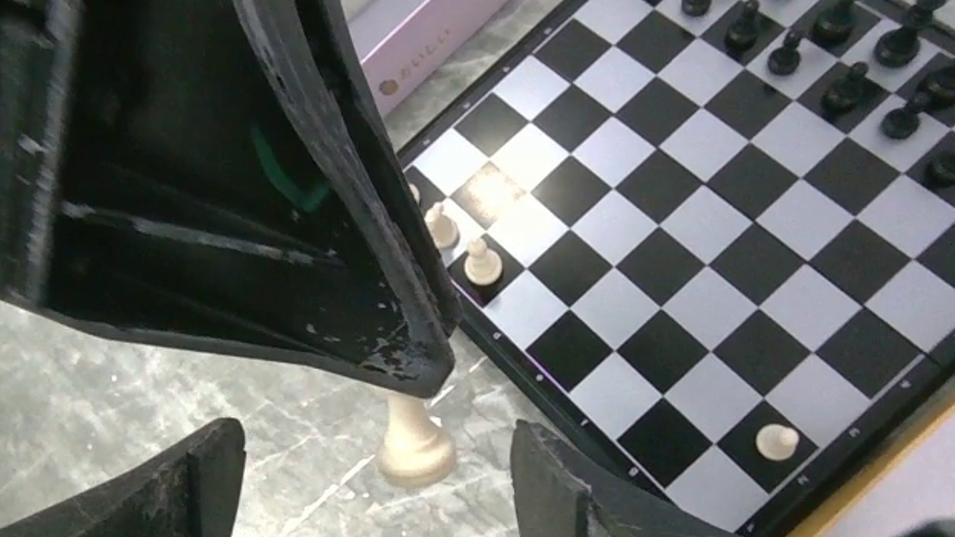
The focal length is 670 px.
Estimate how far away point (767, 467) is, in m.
0.302
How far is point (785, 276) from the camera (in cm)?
32.1
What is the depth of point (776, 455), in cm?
30.0
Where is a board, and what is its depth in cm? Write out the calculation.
Position in the image: (749, 286)
Opposite edges: (534, 400), (882, 67)
Span in the image = sqrt((882 - 534)^2 + (400 - 67)^2) = 482 px
Actual span ≈ 24.7 cm
Distance from the camera = focal length * actual span / span in the image = 670 * 24.7 / 482 = 34.3 cm
